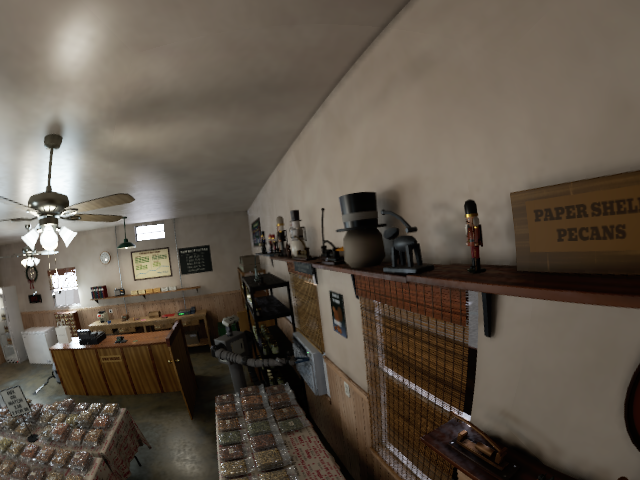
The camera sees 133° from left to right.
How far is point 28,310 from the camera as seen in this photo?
4015mm

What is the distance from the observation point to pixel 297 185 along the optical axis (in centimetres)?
229.9

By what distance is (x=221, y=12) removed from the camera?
705 millimetres

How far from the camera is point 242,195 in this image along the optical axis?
4.365 m

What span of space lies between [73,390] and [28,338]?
8.952 feet

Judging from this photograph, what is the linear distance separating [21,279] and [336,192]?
8.240 m

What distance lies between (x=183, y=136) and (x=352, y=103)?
4.076ft

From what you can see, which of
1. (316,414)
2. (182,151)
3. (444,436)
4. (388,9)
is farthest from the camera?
(316,414)

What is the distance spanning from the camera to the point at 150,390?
3431 millimetres

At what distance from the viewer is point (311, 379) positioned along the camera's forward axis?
223.9cm

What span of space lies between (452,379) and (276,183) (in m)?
2.708

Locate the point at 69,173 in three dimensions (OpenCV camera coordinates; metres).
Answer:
(-2.249, -0.597, 1.687)

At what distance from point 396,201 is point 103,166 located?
2371 mm

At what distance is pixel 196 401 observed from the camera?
131.10 inches

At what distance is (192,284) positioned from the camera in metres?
5.735

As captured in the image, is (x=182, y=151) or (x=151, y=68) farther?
(x=182, y=151)

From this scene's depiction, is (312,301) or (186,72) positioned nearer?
(186,72)

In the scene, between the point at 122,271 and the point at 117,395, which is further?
the point at 122,271

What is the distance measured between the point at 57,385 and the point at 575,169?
6861 mm

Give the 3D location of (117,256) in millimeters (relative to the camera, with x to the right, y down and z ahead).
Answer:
(-4651, 379, 5116)

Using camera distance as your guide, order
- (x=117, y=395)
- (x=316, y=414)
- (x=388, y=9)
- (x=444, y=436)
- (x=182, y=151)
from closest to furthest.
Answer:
(x=444, y=436) < (x=388, y=9) < (x=182, y=151) < (x=316, y=414) < (x=117, y=395)

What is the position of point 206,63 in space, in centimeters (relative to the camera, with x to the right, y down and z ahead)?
(-51.5, -80.2, 99.5)

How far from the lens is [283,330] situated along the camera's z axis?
3748 mm
